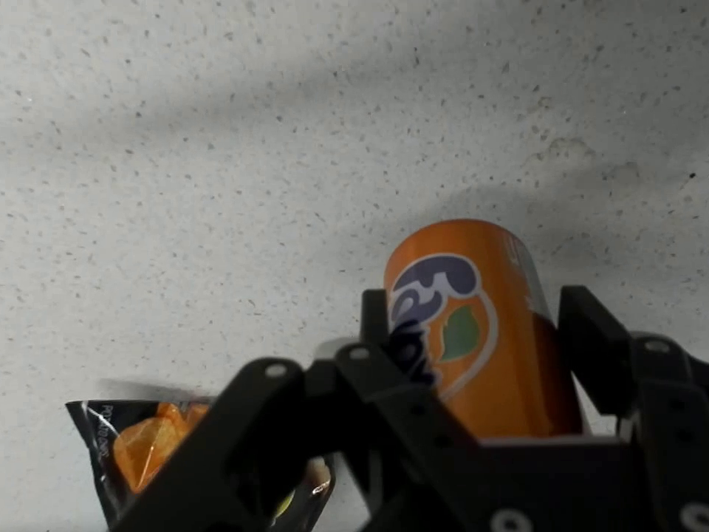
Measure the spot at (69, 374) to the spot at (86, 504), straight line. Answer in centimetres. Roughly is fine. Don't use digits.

Sixteen centimetres

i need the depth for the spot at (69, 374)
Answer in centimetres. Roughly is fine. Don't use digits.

Thirty-five centimetres

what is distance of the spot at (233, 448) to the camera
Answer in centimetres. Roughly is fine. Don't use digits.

Nine centimetres

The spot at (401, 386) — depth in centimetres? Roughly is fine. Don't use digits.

Ten centimetres

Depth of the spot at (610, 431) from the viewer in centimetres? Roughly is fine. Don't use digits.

Thirty centimetres

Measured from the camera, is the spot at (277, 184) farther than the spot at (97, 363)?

No

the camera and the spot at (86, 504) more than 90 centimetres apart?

No

